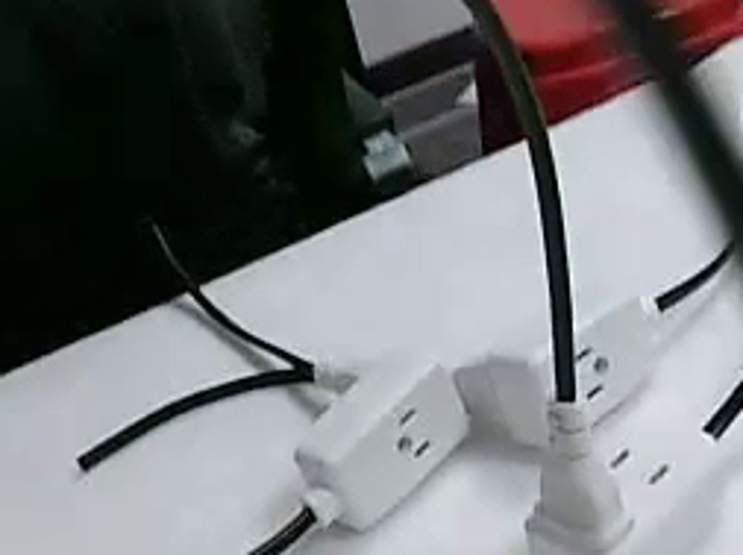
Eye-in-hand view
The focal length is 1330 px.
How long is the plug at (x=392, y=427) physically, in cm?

4.6 cm

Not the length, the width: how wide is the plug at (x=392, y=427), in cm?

2.9 cm

